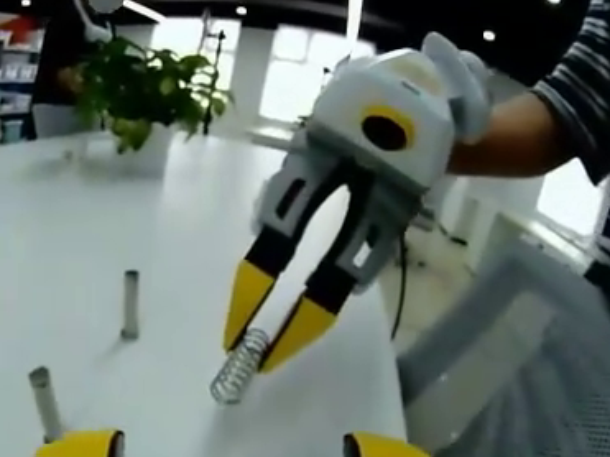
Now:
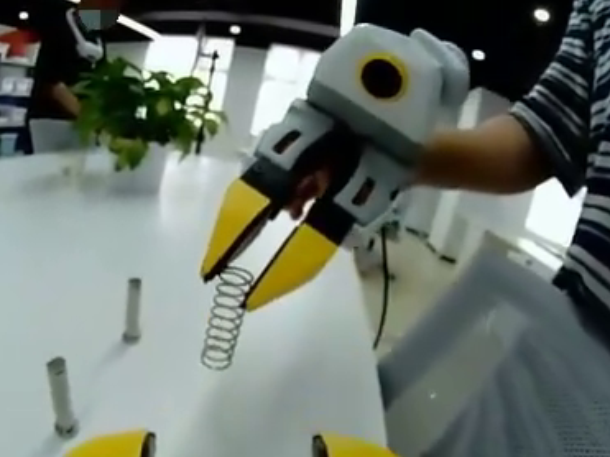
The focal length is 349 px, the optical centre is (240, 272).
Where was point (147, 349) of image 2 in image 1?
[146, 346]
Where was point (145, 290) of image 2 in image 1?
[143, 283]
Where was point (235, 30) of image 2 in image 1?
[242, 11]
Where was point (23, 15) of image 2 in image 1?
[26, 2]
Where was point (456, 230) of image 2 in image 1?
[467, 212]
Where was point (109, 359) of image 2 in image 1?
[106, 356]
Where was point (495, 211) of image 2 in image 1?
[507, 190]
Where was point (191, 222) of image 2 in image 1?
[197, 205]
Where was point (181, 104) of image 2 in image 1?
[186, 83]
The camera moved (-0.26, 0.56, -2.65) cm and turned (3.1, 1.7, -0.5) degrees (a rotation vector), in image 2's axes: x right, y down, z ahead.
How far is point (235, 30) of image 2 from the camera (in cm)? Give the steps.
Same point in image 1: (242, 11)
Lens distortion: too large to triangulate
Depth by eye ≈ 428.3 cm
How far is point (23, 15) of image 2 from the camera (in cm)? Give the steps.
Same point in image 1: (26, 2)
Lens distortion: too large to triangulate
Depth by eye ≈ 330.7 cm
